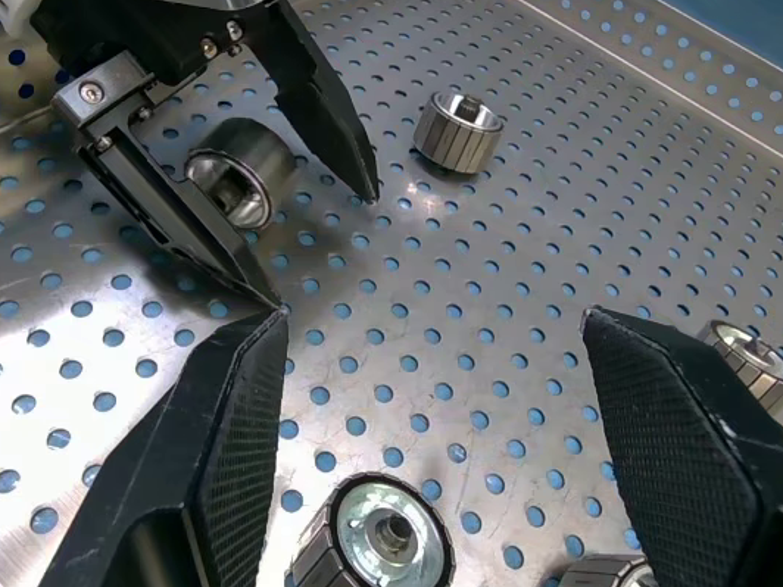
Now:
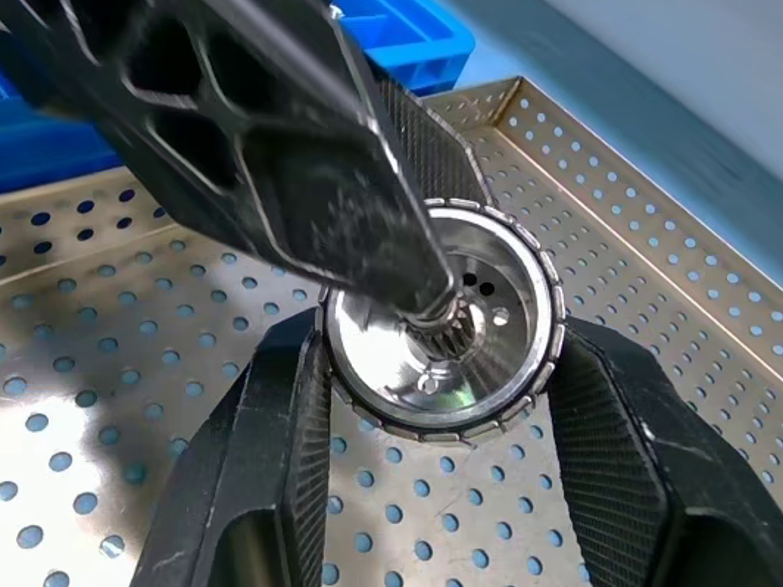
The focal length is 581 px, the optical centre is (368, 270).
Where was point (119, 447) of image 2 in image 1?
[141, 239]
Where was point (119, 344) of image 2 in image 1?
hidden
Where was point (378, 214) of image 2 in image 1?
moved
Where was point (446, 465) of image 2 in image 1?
[432, 225]
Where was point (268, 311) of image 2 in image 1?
hidden
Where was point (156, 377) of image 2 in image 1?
hidden
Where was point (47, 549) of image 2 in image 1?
[100, 314]
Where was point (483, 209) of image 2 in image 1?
moved
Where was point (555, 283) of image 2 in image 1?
moved
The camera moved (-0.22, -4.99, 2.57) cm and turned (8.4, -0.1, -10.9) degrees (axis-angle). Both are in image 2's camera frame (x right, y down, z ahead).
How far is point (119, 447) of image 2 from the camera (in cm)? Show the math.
Match in image 1: (141, 239)
Lens distortion: small
Corrected for the turn = (141, 239) rotated by (-8.4, 0.1, 10.9) degrees = (145, 282)
Parallax in y = 282 - 447 = -165 px
Pixels from centre = 282 - 270 = 12 px
Depth = (focal length * move down - pixels from centre * move ahead) / parallax = (581 * (-4.99) - 12 * 2.57) / (-165) = (-2899.19 - 30.84) / (-165) = -2930.03 / (-165) = 17.8 cm
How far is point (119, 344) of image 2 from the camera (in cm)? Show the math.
Match in image 1: hidden, so can't triangulate
Depth by eye: about 19.6 cm
